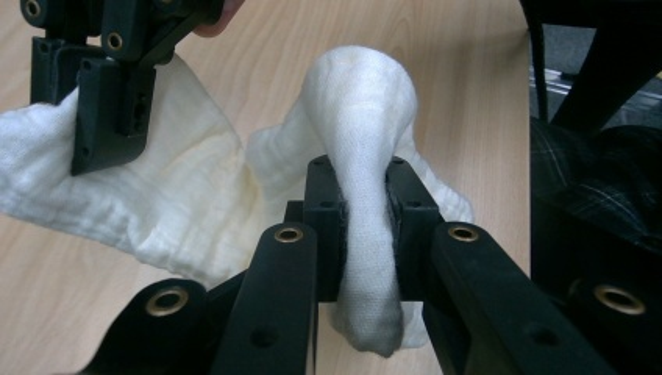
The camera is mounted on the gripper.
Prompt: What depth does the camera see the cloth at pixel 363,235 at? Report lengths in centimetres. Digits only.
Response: 7.8

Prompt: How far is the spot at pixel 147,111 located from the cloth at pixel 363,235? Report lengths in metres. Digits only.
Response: 0.087

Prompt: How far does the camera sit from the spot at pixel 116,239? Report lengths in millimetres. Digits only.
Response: 125

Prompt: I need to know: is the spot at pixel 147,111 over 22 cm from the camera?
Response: no

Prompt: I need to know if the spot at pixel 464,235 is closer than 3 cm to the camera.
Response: no

